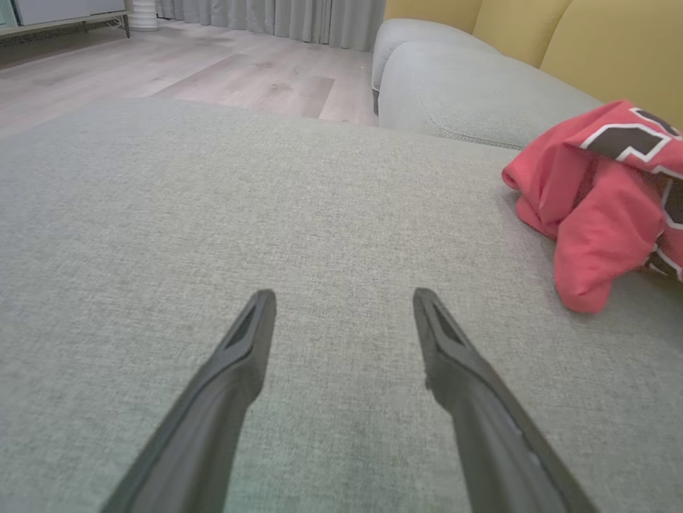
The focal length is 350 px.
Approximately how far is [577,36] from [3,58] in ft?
8.40

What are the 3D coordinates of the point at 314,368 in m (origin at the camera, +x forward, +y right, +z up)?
(0.142, -0.011, -0.046)

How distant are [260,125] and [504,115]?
0.46 m

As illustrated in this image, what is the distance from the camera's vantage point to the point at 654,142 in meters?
0.17

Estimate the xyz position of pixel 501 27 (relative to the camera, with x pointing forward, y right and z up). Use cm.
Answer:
(187.6, 85.9, 123.0)

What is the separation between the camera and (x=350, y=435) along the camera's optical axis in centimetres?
12.5

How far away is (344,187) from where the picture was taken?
0.825ft

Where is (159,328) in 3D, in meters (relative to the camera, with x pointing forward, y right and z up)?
(0.148, -0.078, -0.031)

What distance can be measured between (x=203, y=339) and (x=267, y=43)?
3.29m

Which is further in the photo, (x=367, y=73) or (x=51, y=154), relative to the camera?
(x=367, y=73)

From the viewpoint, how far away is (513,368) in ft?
0.50

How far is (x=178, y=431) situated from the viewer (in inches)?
2.42

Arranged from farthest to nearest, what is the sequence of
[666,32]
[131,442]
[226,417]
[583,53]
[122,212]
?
[583,53]
[666,32]
[122,212]
[131,442]
[226,417]

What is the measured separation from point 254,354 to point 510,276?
6.43 inches

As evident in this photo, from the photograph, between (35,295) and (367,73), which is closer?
(35,295)

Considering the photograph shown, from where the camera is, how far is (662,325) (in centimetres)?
18.0

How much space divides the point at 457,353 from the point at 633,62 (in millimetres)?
1248

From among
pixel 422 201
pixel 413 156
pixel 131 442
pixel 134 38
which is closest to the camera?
pixel 131 442

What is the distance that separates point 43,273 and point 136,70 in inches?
82.58

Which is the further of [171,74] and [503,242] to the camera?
[171,74]

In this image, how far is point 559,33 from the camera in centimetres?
132.0

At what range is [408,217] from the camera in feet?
0.75

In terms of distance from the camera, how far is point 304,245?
0.20 meters
